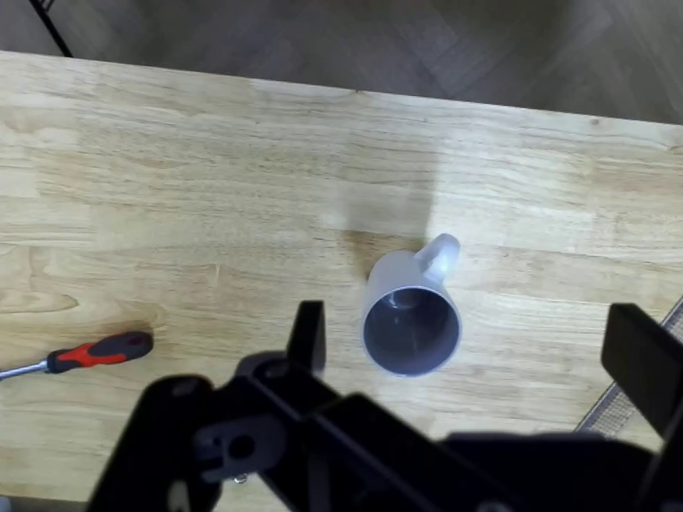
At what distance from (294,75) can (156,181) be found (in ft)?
2.424

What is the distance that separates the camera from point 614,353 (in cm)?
15.1

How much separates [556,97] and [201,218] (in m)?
0.945

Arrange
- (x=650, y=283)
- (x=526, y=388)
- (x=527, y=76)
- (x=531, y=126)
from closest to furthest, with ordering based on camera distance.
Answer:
(x=531, y=126), (x=650, y=283), (x=526, y=388), (x=527, y=76)

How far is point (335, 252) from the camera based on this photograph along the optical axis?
1.791 ft

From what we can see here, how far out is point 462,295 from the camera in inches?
21.79

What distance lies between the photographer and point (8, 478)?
653 mm

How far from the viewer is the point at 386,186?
1.716 feet

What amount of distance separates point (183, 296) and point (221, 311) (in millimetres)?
43

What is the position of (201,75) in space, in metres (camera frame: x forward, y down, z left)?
(0.502, -0.170, 0.131)

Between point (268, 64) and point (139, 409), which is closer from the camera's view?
point (139, 409)

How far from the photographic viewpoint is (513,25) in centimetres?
113.0

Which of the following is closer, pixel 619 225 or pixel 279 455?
pixel 279 455

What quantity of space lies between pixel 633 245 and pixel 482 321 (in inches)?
6.85

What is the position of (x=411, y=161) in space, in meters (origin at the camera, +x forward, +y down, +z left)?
(0.515, -0.094, -0.070)

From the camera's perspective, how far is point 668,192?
510mm

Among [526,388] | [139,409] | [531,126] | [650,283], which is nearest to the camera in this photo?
[139,409]

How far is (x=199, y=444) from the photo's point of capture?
9.9 centimetres

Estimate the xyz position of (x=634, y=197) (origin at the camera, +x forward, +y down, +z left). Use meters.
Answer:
(0.513, -0.059, -0.297)

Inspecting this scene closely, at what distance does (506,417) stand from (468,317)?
0.136 metres

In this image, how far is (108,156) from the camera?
20.83 inches

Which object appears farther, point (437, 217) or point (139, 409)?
point (437, 217)

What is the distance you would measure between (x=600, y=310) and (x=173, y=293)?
1.509ft
